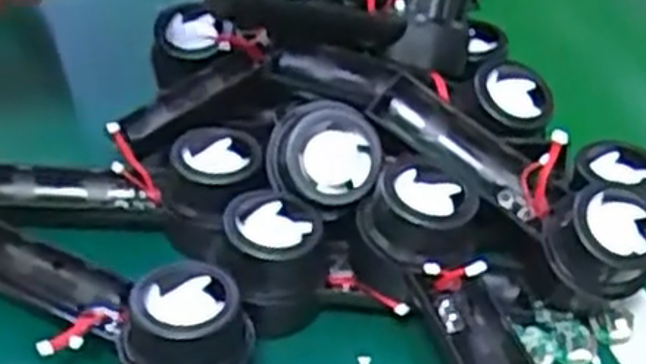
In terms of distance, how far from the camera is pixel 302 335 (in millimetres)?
481

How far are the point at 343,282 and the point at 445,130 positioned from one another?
0.320ft

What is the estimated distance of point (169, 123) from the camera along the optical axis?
1.798ft

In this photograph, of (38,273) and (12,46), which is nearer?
(38,273)

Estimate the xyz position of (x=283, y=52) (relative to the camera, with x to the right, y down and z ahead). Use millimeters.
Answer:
(-21, -70, 542)

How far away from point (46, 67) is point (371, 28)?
212 mm

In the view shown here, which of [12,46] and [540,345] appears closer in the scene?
[540,345]

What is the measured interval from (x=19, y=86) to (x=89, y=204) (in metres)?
0.15

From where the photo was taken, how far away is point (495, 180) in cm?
50.6

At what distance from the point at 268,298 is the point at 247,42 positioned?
0.17 meters

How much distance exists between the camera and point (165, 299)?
0.45m

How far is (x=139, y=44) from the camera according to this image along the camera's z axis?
0.81m

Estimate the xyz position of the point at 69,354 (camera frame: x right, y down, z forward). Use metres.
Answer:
(-0.116, 0.079, 0.461)

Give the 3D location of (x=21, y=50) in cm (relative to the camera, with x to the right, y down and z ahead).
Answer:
(-17.9, -7.8, 60.9)

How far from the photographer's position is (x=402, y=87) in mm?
518

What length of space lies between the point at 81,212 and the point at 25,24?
135mm

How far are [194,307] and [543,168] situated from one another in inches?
7.24

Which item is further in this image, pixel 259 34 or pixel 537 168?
pixel 259 34

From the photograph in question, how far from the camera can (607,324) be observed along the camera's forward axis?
0.49m

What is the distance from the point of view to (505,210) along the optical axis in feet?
1.62

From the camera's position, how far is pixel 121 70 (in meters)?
0.83
